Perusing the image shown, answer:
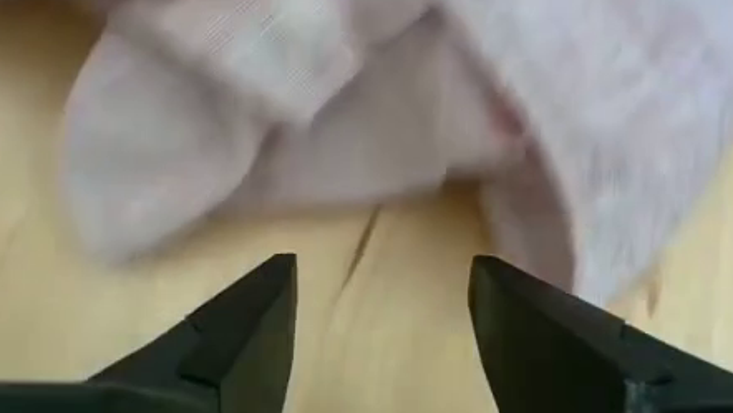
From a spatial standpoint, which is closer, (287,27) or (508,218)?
(287,27)

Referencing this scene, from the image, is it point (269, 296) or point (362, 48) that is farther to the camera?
point (362, 48)

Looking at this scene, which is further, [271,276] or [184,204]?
[184,204]

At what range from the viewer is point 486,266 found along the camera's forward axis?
0.328 ft

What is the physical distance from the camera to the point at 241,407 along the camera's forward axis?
6.9cm

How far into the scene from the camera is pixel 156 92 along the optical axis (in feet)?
0.442

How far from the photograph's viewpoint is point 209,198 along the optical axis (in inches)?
5.63

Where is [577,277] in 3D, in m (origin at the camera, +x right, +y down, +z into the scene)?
(0.054, 0.018, 0.143)

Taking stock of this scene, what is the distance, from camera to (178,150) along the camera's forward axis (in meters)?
0.140

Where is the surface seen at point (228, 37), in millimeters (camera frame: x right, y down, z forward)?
(-34, -41, 125)

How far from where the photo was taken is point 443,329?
15.8 cm

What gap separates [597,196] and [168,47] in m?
0.116

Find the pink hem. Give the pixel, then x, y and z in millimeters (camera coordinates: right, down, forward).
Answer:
(279, 65), at (-22, -35, 131)

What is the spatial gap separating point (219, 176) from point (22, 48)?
95 millimetres

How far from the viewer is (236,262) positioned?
155mm

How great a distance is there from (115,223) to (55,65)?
6.9 centimetres

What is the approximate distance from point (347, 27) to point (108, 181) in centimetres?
7.6

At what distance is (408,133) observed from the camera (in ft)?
0.502
